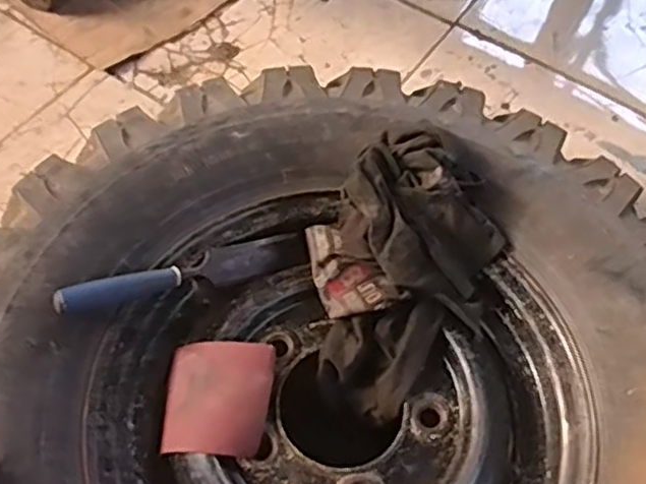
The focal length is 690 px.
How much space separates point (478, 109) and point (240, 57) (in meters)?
0.466

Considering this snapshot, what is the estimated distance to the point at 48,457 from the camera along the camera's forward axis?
565mm

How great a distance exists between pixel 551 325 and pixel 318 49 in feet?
2.049

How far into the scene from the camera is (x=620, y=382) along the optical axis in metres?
0.607

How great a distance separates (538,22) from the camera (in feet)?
3.710

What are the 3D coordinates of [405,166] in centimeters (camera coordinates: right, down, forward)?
(8.0, -7.3, 66.3)

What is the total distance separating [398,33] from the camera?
1111 millimetres

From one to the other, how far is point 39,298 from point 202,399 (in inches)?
6.78

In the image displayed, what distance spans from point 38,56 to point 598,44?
0.894m

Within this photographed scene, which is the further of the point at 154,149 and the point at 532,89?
the point at 532,89

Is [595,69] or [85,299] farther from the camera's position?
[595,69]

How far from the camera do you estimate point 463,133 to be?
28.86 inches

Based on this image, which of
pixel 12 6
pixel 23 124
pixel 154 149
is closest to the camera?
pixel 154 149

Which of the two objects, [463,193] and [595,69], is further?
[595,69]

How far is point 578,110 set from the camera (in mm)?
1042

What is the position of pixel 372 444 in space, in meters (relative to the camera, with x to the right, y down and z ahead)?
(0.048, 0.197, 0.668)

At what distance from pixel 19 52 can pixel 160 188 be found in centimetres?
55.9

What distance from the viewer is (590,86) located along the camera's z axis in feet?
3.519

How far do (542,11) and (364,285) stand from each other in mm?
723

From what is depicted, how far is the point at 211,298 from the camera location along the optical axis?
72.0 cm

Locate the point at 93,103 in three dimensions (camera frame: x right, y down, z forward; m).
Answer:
(-0.342, -0.207, 1.032)

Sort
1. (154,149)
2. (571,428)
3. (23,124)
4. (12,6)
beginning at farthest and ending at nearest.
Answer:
(12,6) > (23,124) > (154,149) > (571,428)

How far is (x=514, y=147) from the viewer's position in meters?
0.725
